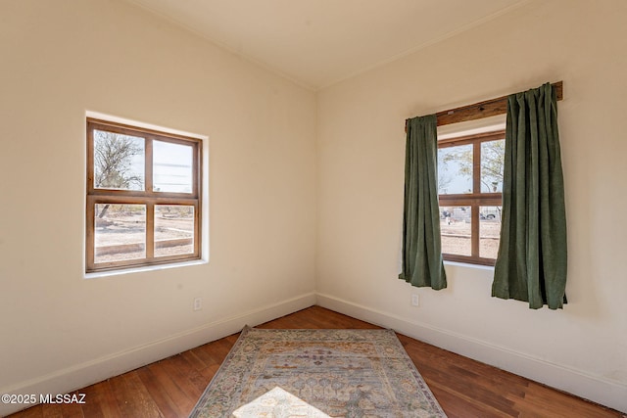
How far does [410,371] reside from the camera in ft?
7.38

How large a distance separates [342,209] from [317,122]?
1255mm

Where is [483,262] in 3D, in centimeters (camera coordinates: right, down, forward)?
(155, 49, 256)

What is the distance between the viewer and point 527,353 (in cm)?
221

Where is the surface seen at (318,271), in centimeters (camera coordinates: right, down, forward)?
(7, 86, 384)

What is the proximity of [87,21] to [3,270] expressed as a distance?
1.81 meters

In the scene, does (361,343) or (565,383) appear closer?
(565,383)

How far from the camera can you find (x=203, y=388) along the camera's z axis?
2.04 meters

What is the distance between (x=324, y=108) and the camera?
3750 millimetres

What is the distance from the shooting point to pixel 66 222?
1980 millimetres

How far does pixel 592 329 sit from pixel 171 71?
384 cm

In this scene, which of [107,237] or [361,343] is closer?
[107,237]

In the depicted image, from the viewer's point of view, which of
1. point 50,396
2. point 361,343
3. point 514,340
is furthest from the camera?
point 361,343

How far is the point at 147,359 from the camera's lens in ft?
7.63

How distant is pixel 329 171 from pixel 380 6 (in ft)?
6.07

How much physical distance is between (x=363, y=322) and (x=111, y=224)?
269 cm

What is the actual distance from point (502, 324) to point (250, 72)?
3.41 m

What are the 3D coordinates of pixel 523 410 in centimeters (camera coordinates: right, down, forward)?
(138, 133, 185)

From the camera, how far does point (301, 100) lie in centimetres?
364

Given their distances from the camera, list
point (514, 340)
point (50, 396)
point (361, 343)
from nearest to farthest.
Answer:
point (50, 396) < point (514, 340) < point (361, 343)

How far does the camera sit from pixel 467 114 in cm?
251

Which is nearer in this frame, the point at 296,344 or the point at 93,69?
the point at 93,69

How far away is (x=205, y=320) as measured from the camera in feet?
8.94
